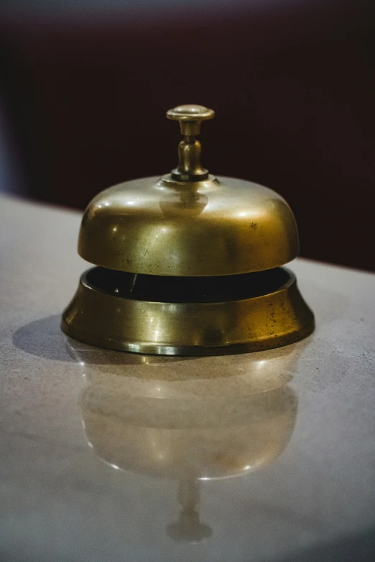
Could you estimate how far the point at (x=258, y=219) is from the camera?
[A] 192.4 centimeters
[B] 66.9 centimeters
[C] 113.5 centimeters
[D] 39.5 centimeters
[D] 39.5 centimeters
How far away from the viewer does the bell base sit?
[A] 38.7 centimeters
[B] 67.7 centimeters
[A] 38.7 centimeters
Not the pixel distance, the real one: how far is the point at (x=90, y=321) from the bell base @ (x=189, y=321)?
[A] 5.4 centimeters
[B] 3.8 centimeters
[B] 3.8 centimeters
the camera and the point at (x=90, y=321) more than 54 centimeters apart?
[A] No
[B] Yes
[A] No
